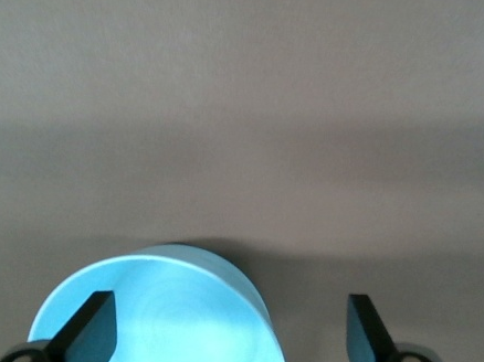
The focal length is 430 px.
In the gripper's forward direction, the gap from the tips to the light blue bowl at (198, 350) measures 6 cm.
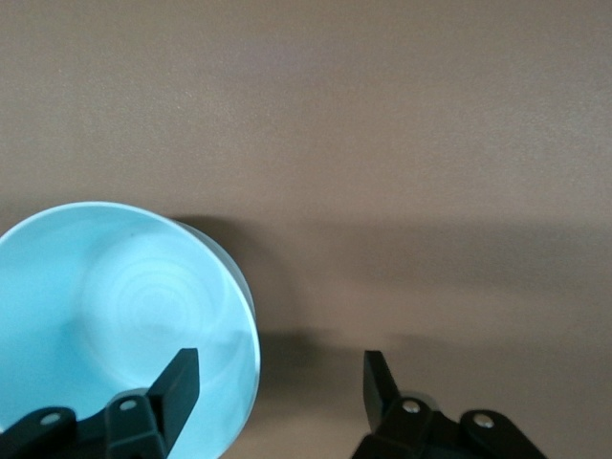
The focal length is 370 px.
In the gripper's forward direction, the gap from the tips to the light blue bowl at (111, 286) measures 2 cm.
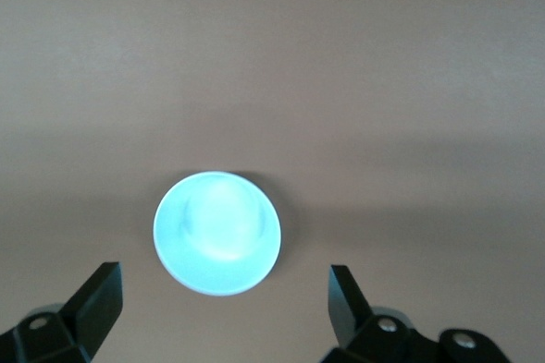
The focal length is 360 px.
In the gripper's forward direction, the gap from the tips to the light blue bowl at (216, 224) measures 20 cm.
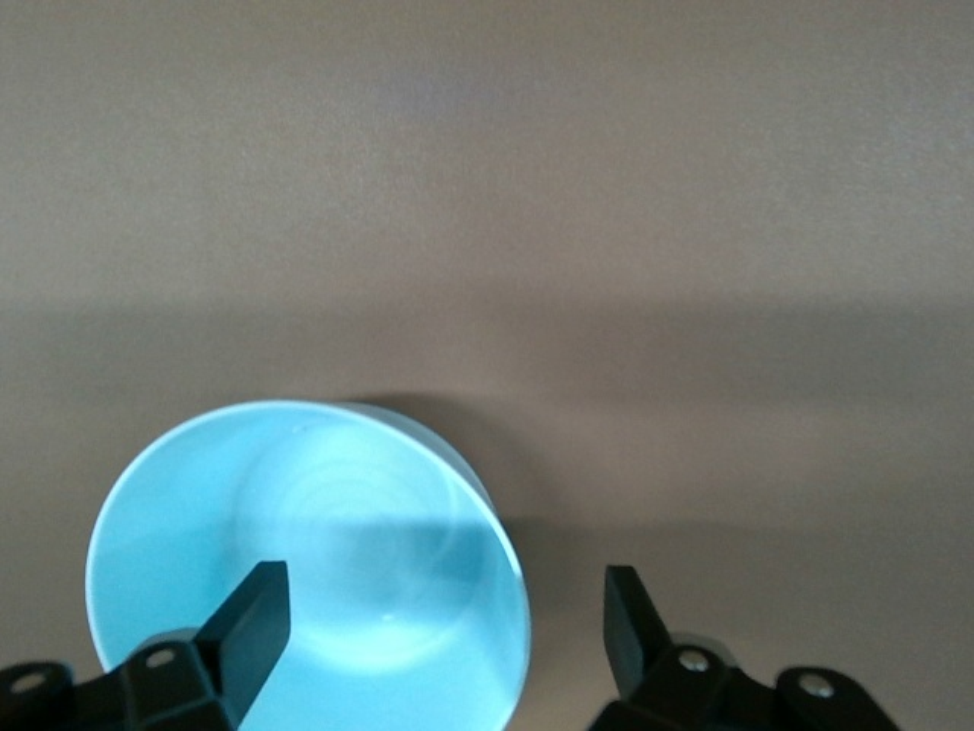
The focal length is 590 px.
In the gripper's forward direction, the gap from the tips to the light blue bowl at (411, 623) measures 3 cm.
